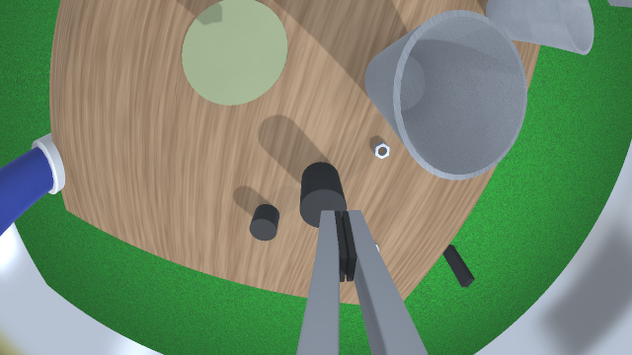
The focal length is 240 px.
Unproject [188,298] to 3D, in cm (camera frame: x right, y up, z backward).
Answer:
(-117.1, -110.8, -174.3)

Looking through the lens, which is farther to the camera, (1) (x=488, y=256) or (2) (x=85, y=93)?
(1) (x=488, y=256)

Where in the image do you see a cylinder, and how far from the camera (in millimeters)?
(320, 192), 167 millimeters

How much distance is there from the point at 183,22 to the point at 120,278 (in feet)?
8.92

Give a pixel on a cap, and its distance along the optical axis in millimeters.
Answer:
(265, 222), 208 millimeters

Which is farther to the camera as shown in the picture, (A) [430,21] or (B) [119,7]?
(B) [119,7]

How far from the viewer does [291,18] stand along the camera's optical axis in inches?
6.16

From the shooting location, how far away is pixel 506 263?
171.4 centimetres

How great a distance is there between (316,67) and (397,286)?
0.969 feet

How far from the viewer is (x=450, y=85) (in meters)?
0.14

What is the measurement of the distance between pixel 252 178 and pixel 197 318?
2494 mm

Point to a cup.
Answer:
(451, 93)

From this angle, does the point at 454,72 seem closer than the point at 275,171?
Yes

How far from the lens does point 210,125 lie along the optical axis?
0.634 feet

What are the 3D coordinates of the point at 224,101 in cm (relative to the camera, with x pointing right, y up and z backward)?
(-7.7, 6.4, -18.1)

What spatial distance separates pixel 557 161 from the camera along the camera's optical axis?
1230 mm

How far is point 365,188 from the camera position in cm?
22.5

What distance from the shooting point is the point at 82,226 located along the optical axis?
4.590 ft

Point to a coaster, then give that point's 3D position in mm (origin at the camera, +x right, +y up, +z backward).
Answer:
(234,51), at (-65, 101, -163)

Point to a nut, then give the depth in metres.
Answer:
(382, 154), 0.206 metres

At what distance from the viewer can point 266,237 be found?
0.708 ft

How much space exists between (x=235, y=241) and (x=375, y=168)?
0.564ft
